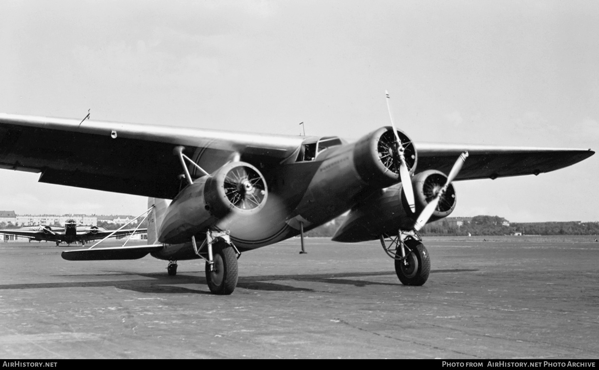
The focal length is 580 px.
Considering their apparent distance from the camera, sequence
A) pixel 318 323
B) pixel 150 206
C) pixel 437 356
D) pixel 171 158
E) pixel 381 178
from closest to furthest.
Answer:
pixel 437 356 < pixel 318 323 < pixel 381 178 < pixel 171 158 < pixel 150 206

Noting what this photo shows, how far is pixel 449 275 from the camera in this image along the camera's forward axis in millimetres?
19062

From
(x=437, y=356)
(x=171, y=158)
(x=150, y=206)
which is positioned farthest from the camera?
(x=150, y=206)

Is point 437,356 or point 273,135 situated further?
point 273,135

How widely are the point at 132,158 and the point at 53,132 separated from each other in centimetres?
218

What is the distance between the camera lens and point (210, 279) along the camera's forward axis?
13.4 meters

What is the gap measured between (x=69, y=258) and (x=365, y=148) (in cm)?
825

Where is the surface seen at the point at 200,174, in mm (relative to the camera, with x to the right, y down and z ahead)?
(-2544, -273, 14859)

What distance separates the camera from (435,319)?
8969mm

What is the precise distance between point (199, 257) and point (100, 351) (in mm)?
8728

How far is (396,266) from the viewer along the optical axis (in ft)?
50.4

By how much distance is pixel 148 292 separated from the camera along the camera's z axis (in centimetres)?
1412

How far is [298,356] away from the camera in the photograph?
6.09m

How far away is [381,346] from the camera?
6668 mm

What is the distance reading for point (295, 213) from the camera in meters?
14.0

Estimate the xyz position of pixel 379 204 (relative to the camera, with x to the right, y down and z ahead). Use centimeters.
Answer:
(211, 52, 1510)

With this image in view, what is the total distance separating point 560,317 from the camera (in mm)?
9094

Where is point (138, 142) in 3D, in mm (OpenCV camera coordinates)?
(-3831, -1006, 13750)

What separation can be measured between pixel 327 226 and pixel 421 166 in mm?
3346

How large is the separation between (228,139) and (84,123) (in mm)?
3198

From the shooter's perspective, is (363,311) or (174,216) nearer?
(363,311)

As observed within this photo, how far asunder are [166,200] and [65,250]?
43.2m
